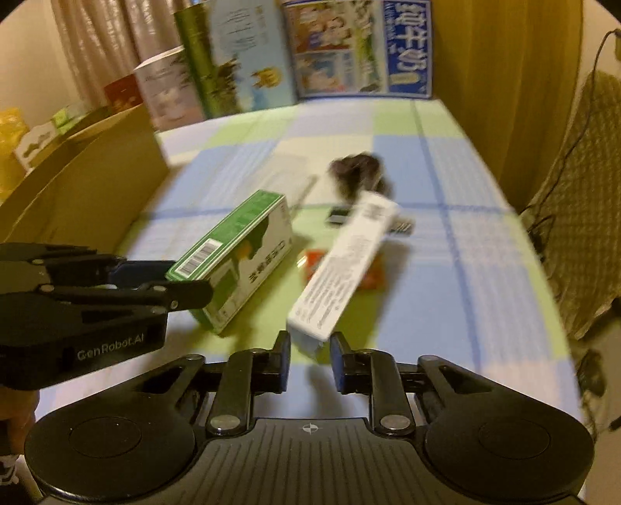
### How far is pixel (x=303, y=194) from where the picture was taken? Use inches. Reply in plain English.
The distance from the camera to pixel (x=303, y=194) is 12.9 inches.

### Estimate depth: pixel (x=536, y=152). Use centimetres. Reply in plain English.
Along the camera's viewing axis, pixel (x=536, y=152) is 60.5 centimetres out.

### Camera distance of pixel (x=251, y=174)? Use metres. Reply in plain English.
Seen from the camera, pixel (x=251, y=174) lies at a depth of 0.373 metres.

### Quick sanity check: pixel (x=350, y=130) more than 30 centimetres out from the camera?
yes

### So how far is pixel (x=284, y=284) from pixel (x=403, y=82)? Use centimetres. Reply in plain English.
The vector from pixel (x=284, y=284) to pixel (x=403, y=82) has a length of 49.2 centimetres.

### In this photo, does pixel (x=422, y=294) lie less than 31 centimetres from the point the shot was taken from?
yes

